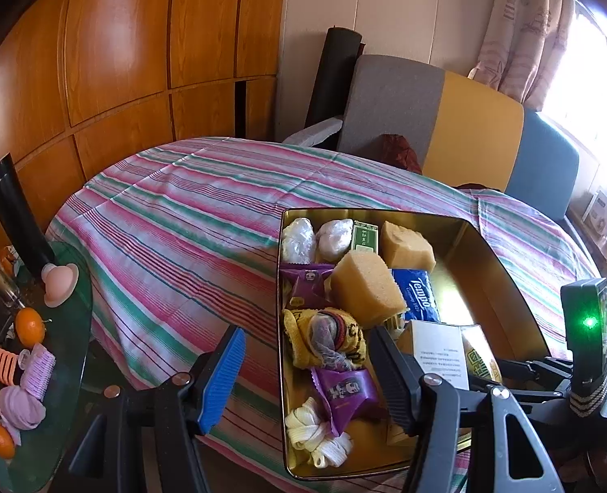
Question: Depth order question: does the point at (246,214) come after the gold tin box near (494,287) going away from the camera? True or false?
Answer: True.

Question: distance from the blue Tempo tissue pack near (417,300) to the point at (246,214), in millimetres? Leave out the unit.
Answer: 253

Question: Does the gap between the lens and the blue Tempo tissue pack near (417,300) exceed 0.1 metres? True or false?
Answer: True.

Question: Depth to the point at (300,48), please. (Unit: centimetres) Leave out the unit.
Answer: 97.0

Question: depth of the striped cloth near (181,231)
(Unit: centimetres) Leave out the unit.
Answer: 31.7

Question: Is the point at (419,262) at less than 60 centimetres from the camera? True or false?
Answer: True.

